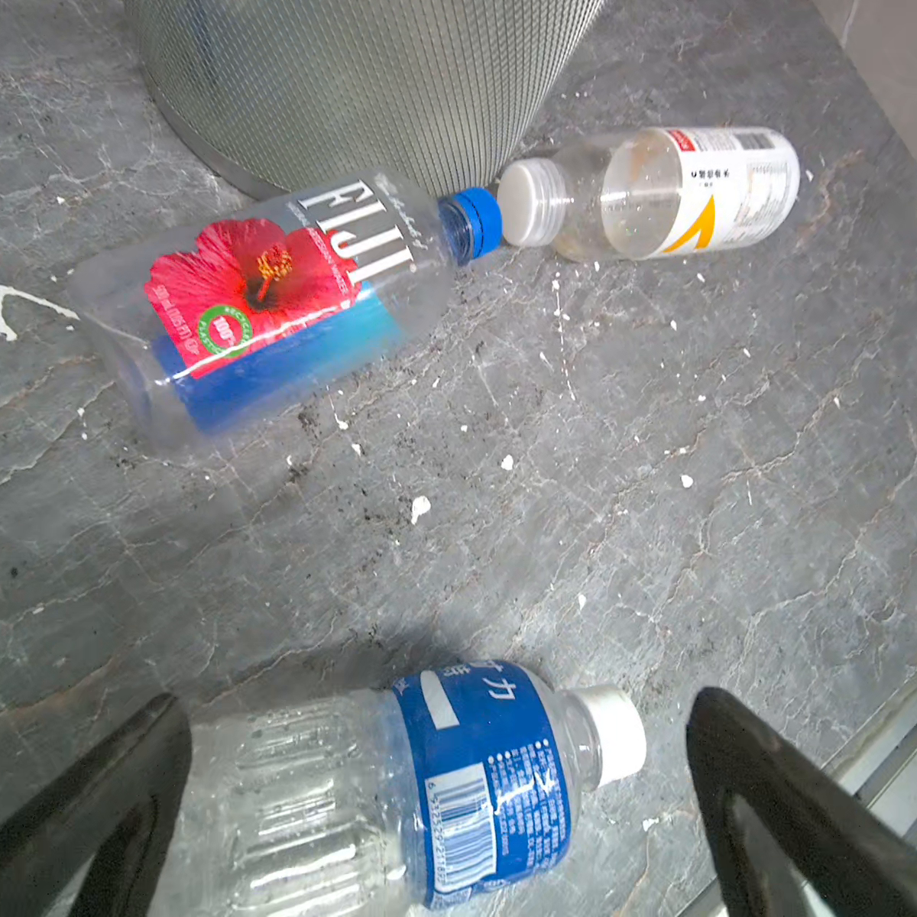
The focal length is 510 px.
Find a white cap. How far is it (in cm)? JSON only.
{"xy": [607, 701], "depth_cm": 19.2}
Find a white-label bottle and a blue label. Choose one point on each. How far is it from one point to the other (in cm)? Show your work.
White-label bottle: at (658, 192), depth: about 27.5 cm
Blue label: at (484, 753), depth: about 15.6 cm
Offset in the image plane: about 23.7 cm
Depth offset = 27.5 - 15.6 = 11.9 cm
Distance = sqrt(offset in the image plane^2 + depth offset^2) = sqrt(23.7^2 + 11.9^2) = 26.5 cm
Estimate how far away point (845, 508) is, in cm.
32.8
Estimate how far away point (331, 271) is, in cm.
18.5
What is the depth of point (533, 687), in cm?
17.7
